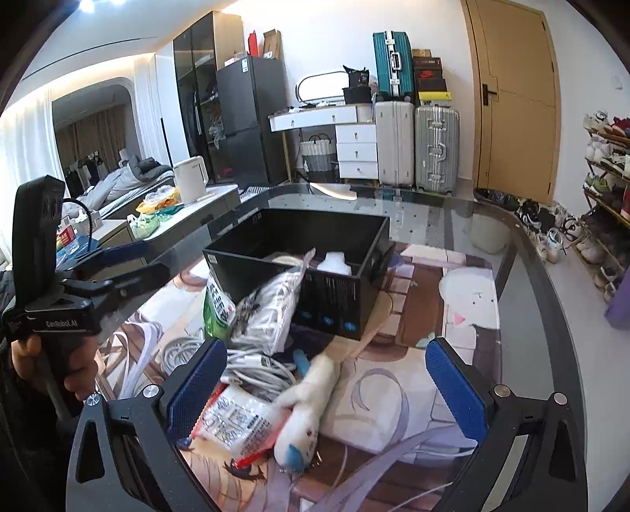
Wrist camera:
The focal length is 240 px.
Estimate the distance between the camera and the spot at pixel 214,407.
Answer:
about 14.7 centimeters
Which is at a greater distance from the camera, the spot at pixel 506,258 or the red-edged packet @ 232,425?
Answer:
the spot at pixel 506,258
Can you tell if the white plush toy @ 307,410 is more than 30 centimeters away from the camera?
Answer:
no
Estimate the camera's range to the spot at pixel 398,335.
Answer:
about 22.1 centimeters
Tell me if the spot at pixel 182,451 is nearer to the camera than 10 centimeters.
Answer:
no
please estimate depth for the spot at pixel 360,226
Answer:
about 28.3 centimeters
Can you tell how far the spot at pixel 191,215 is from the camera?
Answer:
about 92.5 centimeters
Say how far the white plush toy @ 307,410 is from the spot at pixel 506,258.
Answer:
about 36.2 centimeters
